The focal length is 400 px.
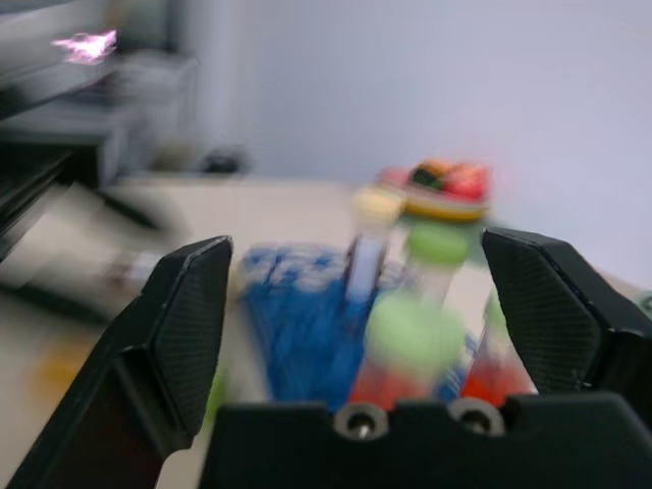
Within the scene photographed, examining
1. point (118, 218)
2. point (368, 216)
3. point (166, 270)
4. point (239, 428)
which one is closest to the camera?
point (239, 428)

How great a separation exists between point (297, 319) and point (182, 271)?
19.3 centimetres

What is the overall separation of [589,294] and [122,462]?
78 mm

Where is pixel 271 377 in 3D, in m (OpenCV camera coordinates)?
(-0.028, 0.075, 0.225)

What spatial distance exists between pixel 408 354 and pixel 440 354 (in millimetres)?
10

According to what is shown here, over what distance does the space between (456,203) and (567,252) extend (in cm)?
58.8

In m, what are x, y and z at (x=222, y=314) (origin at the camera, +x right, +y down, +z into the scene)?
(-0.023, 0.017, 0.093)

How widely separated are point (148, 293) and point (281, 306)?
205mm

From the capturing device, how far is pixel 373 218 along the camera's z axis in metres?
0.269

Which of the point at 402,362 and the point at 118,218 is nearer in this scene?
the point at 402,362

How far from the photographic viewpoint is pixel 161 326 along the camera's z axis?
6.4 centimetres

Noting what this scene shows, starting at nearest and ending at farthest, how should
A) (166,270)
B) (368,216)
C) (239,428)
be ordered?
(239,428)
(166,270)
(368,216)

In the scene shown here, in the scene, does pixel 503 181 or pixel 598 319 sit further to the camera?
pixel 503 181

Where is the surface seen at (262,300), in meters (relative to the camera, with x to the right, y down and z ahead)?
(-0.040, 0.039, 0.275)

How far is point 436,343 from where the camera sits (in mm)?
128

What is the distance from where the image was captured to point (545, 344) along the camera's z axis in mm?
75

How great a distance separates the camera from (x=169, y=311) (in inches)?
2.62

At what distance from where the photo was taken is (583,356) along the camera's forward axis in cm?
6.5

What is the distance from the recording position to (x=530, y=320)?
0.081 meters

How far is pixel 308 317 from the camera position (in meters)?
0.264

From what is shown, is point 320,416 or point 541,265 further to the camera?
point 541,265

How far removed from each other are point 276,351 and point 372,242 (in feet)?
0.333

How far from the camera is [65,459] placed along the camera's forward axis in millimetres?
50
